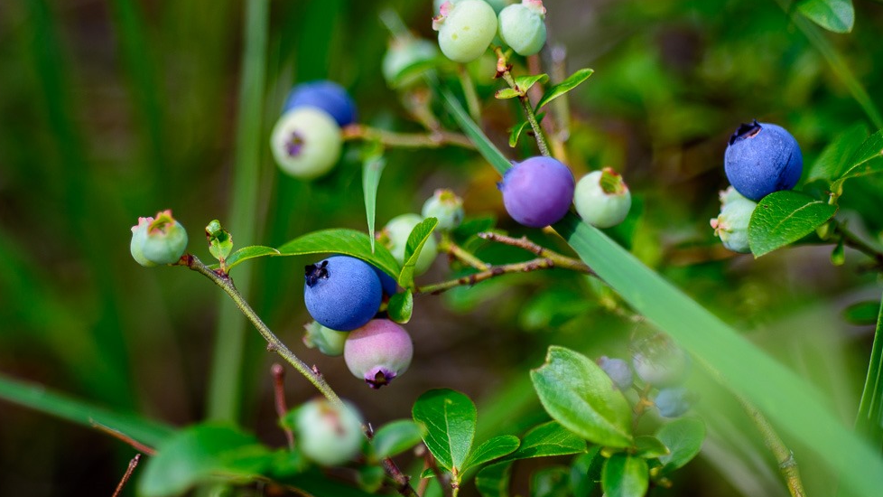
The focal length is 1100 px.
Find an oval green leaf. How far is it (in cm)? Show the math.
Position in the image: (583, 398)
Edges: (546, 362), (630, 445)
Size in pixels = sqrt((630 - 546)^2 + (445 - 362)^2) = 118 px
Actual size: about 1.2 cm
Depth = focal length * actual size / size in pixels = 1100 * 1.2 / 118 = 11.2 cm
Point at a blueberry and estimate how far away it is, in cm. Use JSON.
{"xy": [763, 160], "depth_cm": 11.5}
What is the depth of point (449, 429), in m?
0.115
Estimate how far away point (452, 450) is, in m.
0.113
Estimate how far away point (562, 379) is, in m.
0.109
